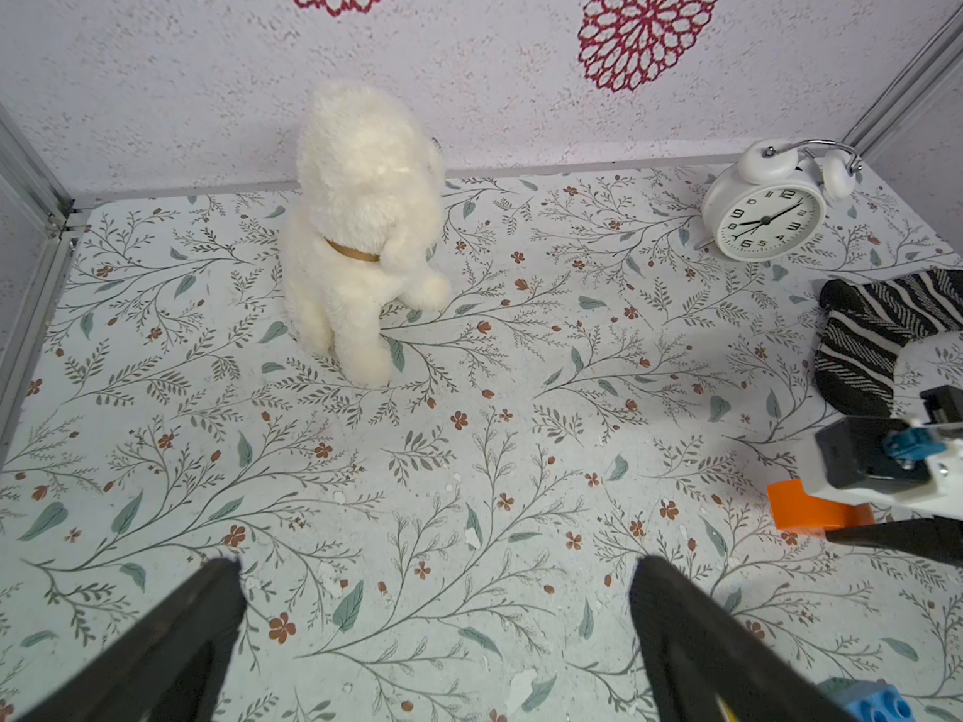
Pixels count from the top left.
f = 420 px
Operator: If the end effector should aim straight at the white plush dog at 365,222, what in-plane move is needed (cm)? Count right and up as positive.
Robot: (-5.6, +2.5)
Operator: After going 49 cm forward, am I still short of the white plush dog at 365,222? Write 1 for yes and 0 for no.
Robot: 0
